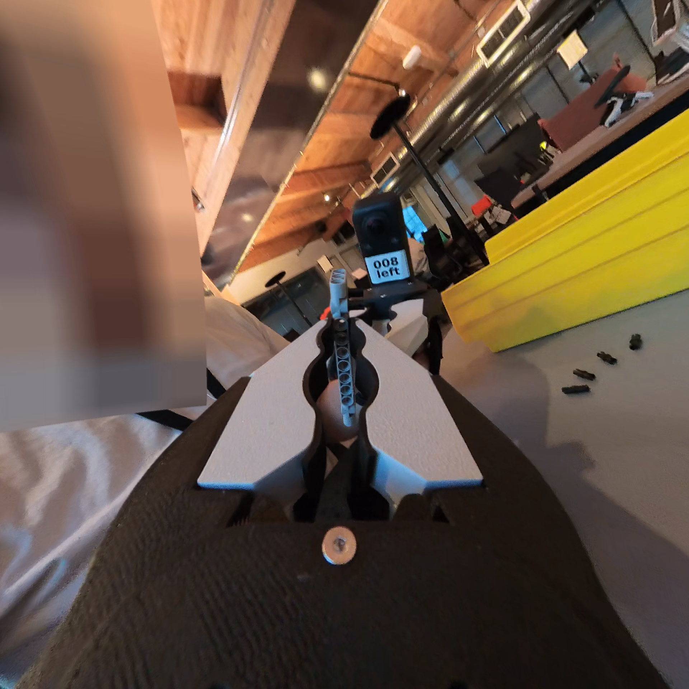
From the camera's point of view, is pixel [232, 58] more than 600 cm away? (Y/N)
N

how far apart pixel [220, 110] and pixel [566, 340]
I'd say 418.0 cm.

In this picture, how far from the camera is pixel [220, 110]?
Around 317.8 cm.

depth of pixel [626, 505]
Estimated at 13.9 cm.

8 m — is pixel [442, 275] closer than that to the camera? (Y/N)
Y

